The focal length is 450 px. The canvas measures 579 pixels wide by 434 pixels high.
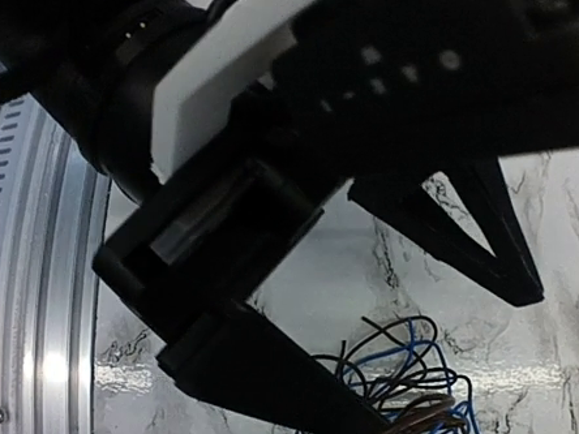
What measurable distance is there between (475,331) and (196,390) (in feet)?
0.619

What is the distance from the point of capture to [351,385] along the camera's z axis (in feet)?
0.734

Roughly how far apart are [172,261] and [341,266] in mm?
167

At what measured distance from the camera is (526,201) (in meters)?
0.243

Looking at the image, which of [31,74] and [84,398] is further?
[84,398]

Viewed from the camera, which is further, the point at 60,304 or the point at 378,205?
the point at 60,304

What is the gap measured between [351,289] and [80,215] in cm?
18.2

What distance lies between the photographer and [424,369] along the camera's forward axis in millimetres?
222

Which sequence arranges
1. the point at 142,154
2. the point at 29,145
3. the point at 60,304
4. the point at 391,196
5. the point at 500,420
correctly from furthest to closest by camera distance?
the point at 29,145, the point at 60,304, the point at 500,420, the point at 391,196, the point at 142,154

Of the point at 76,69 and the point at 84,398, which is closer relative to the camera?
the point at 76,69

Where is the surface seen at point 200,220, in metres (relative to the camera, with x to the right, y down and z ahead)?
(-0.018, 0.001, 0.091)

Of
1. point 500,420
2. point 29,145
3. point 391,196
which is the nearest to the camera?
point 391,196

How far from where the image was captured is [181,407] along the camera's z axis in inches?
9.14

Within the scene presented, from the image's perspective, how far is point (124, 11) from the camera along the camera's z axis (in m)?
0.109

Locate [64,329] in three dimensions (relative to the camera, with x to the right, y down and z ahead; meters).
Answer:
(-0.144, 0.070, 0.257)

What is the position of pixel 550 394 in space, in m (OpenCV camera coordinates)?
(0.144, 0.098, 0.207)

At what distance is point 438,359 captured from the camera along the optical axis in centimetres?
22.3

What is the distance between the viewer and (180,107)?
68 mm

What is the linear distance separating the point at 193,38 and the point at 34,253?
0.777ft

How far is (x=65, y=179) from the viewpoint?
11.41 inches

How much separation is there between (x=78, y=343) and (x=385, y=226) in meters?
0.200

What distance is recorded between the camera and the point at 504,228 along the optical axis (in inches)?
4.95
